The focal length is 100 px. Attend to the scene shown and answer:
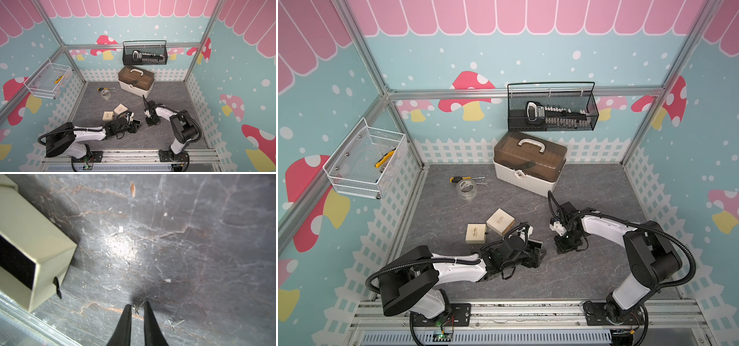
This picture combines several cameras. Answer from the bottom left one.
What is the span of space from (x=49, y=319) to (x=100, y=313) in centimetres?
13.1

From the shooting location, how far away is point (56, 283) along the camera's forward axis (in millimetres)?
88

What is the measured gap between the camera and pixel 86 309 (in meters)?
0.13

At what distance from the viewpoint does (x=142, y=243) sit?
72 millimetres

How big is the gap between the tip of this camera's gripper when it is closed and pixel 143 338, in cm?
5.3

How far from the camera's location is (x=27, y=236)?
6.2cm

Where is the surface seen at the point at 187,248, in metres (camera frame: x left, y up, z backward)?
(-0.035, 0.006, -0.065)

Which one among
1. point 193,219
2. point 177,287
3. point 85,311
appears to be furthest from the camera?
point 85,311

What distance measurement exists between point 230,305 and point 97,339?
18.2cm

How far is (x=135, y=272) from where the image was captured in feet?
0.28

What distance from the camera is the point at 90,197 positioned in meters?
0.07

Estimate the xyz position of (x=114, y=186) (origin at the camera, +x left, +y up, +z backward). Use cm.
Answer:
(1.3, 4.2, -6.1)

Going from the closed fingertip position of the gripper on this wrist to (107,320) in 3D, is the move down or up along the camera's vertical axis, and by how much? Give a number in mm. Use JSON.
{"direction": "down", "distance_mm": 27}

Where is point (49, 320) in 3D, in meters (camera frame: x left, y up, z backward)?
(0.162, -0.110, -0.180)

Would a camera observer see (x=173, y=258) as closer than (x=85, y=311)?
Yes

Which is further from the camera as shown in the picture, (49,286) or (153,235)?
(49,286)

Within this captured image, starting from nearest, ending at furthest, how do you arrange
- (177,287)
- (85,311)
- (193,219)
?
(193,219)
(177,287)
(85,311)

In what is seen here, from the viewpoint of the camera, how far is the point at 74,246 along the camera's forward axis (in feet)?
0.27

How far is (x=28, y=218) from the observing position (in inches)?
2.77

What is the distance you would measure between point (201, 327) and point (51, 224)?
15.7 cm

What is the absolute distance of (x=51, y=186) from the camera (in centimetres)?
7.2

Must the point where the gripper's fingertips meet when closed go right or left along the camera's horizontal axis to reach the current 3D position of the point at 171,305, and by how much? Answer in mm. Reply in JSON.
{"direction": "right", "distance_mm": 32}

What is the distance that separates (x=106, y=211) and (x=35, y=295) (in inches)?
3.31

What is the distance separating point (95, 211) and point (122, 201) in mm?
22

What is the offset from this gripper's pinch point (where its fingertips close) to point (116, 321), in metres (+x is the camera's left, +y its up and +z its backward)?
(0.025, -0.025, -0.027)

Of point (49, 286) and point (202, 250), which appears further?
point (49, 286)
